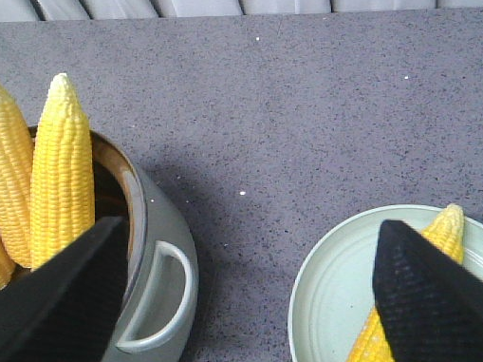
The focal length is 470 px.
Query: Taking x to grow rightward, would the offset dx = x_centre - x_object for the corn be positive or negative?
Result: Positive
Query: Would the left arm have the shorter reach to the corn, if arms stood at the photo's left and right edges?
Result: Yes
